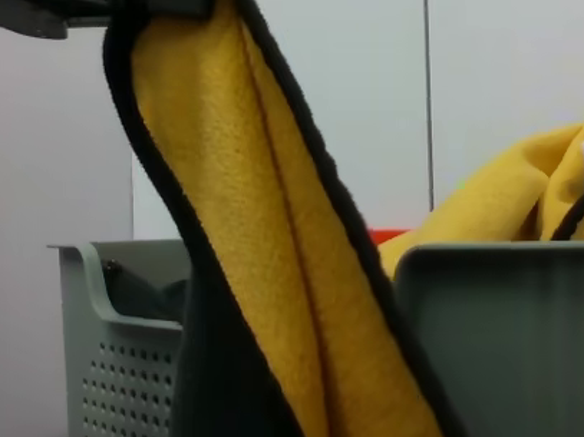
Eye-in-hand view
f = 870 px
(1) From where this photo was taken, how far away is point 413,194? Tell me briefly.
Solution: The depth is 62.5 cm.
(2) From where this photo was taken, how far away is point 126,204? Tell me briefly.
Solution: The depth is 90.1 cm.
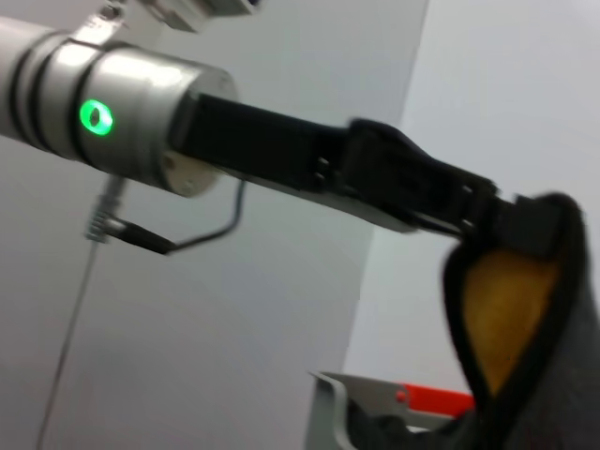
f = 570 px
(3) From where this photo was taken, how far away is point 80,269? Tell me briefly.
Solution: The depth is 67.3 cm.
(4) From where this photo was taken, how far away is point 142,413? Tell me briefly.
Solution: The depth is 70.0 cm.
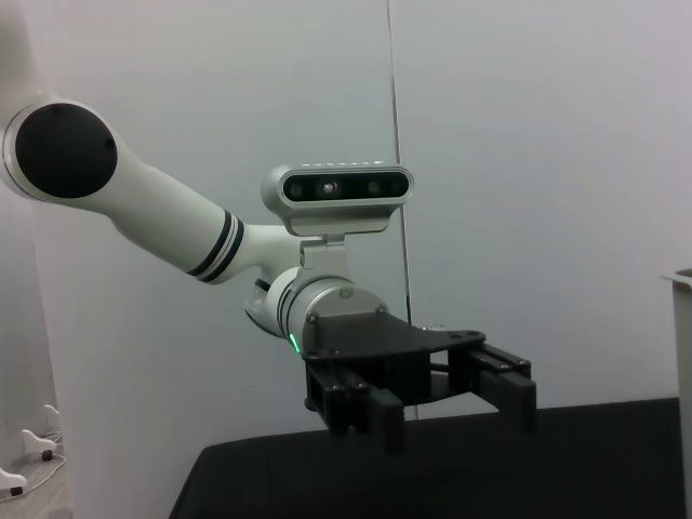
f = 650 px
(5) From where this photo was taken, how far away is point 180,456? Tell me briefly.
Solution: The depth is 77.1 cm.
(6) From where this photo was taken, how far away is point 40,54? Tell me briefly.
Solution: The depth is 71.5 cm.
